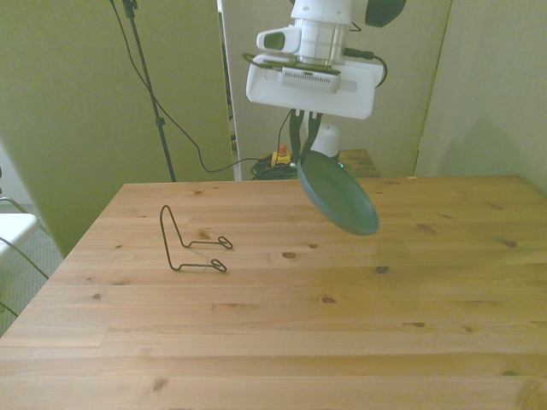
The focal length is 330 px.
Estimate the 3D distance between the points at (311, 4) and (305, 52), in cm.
5.7
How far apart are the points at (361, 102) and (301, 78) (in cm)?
9.7
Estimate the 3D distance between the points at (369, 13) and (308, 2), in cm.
12.8
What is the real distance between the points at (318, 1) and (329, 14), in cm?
2.1
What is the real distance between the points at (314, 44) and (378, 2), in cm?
13.4
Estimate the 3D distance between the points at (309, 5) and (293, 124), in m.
0.169
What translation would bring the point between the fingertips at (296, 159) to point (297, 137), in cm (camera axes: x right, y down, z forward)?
0.1, -3.2, -3.1
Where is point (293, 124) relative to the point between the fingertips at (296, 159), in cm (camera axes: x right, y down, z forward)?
-0.7, -5.2, -4.0
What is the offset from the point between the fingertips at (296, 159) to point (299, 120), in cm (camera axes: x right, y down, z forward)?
0.2, -5.7, -4.6
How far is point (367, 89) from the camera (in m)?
0.489
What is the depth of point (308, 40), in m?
0.452
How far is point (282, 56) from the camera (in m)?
0.483
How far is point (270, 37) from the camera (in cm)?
47.0
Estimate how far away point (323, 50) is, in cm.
45.7
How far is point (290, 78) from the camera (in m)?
0.505
